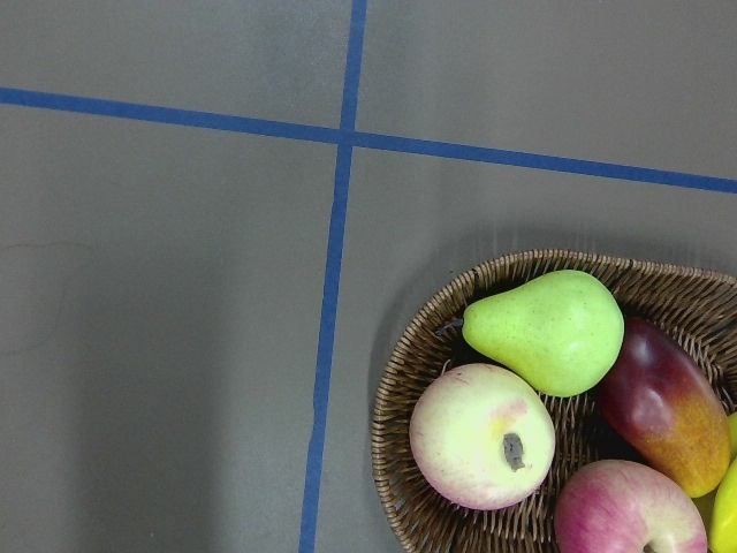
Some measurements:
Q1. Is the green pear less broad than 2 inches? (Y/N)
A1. N

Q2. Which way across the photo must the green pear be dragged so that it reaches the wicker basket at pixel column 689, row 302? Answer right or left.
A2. right

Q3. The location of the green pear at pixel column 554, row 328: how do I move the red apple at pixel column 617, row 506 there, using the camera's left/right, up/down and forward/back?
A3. 1.3 inches to the left / 3.9 inches up / 0.3 inches forward

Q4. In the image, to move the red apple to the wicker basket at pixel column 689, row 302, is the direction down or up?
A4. up

